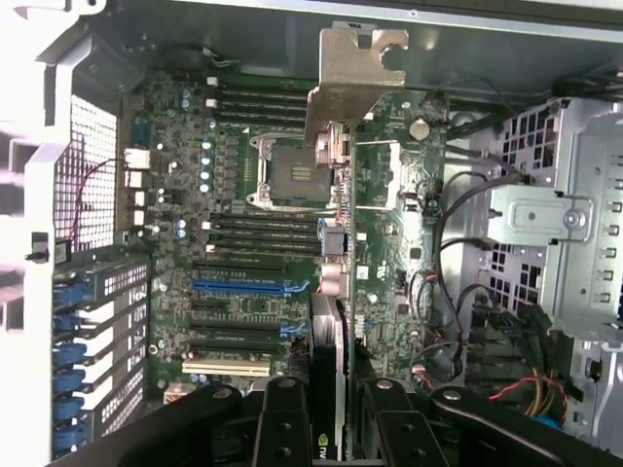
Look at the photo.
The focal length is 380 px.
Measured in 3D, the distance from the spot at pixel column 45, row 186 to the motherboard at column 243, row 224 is 18.0 centimeters.
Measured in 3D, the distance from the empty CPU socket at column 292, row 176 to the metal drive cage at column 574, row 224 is 24.8 centimeters.
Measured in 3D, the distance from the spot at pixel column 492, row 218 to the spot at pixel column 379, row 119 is 14.5 centimeters.
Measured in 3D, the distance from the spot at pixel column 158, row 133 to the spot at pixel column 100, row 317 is 18.1 centimeters.
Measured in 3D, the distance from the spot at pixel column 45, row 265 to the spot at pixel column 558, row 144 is 38.0 centimeters.
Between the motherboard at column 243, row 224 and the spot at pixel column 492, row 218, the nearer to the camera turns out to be the spot at pixel column 492, row 218.
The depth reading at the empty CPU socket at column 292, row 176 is 37.6 centimeters.
